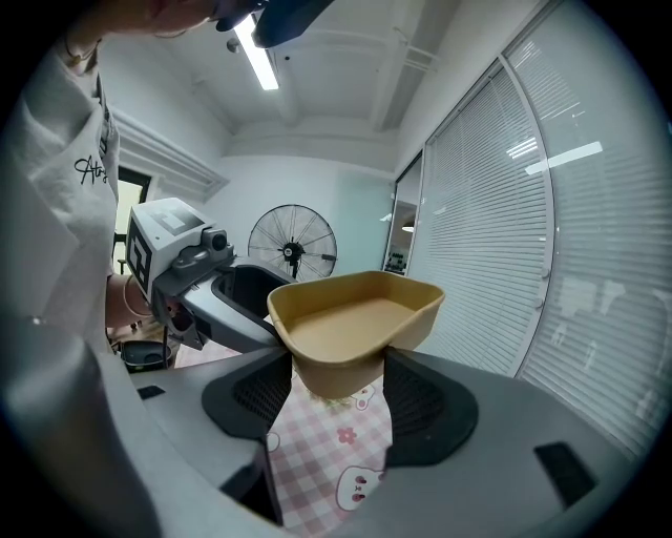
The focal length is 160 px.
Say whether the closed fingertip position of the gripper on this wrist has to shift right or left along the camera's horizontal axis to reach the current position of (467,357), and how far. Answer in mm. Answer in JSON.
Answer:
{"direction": "right", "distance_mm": 600}

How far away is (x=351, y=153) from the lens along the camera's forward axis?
2.169 metres

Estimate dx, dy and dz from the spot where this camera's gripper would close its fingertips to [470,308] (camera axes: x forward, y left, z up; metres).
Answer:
(0.517, -0.643, -0.135)

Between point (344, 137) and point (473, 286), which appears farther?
point (344, 137)

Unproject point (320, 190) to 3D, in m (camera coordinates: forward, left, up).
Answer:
(2.197, 0.263, 1.159)

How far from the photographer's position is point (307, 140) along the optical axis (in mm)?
2145

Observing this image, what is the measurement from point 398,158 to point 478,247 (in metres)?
2.141

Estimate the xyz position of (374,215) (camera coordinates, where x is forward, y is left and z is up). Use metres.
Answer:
(2.248, -0.526, 0.787)

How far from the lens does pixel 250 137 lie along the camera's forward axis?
212.0 cm

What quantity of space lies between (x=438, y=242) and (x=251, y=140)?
3.241 m

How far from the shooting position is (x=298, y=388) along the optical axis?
300mm

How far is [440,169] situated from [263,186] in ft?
7.734

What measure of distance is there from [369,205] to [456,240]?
1.628 metres

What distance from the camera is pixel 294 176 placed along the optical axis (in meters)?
2.173

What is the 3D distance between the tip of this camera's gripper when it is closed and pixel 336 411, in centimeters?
27.6

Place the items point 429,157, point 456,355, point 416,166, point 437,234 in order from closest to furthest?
point 456,355 → point 437,234 → point 429,157 → point 416,166

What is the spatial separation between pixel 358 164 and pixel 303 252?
1.807m

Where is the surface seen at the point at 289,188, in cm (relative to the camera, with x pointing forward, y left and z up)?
(218.7, 74.2, 121.5)

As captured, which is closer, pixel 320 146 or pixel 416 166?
pixel 416 166

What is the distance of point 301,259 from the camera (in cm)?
138.8

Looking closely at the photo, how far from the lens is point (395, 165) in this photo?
218.7cm

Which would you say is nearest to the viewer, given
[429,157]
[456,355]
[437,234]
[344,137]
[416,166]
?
[456,355]

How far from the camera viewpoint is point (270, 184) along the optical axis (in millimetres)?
2179

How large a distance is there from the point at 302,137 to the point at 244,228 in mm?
1780

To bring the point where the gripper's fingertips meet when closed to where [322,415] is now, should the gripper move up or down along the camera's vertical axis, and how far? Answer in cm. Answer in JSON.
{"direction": "down", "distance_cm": 22.9}

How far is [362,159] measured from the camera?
2.176 meters

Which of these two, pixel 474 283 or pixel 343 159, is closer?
pixel 474 283
